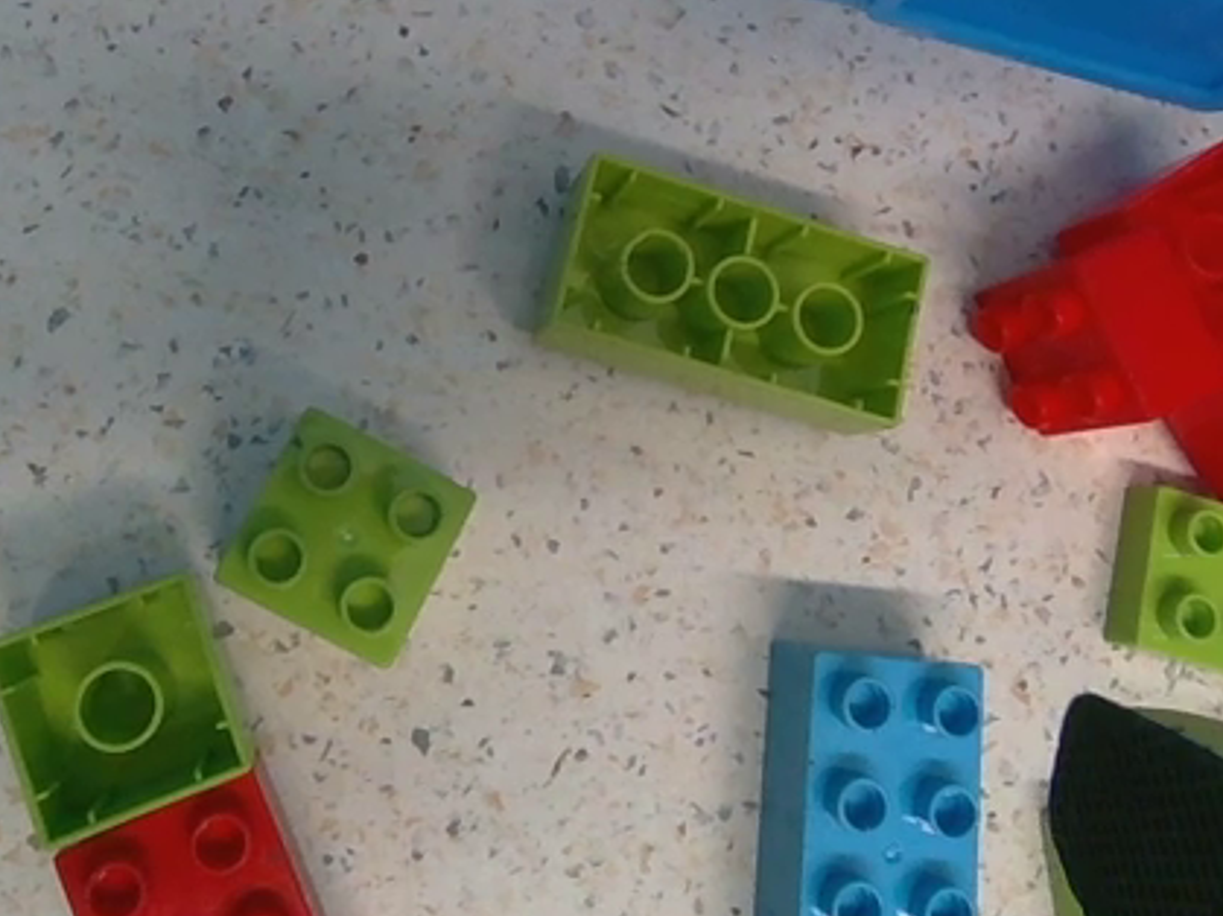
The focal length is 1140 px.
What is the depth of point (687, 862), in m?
0.20
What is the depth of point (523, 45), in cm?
22.1
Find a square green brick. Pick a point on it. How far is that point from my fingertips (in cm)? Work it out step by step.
Where the fingertips would meet: at (514, 762), depth ≈ 9.3 cm
Square green brick: at (121, 710), depth ≈ 17.3 cm
Forward = object depth - fingertip depth = 17.3 - 9.3 = 8.0 cm
Right of the fingertips ≈ -5.9 cm
Down from the fingertips ≈ 2.2 cm
Total distance = √(forward² + right² + down²) = √(8.0² + (-5.9)² + 2.2²) = 10.2 cm
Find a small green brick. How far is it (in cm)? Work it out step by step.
Location: (340, 549)
Opposite edges: (300, 625), (393, 450)
Apparent span = √((393 - 300)² + (625 - 450)²) = 198 px
True span ≈ 3.1 cm
Distance from the camera = focal length · true span / apparent span = 1140 · 3.1 / 198 = 17.8 cm
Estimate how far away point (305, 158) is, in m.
0.21
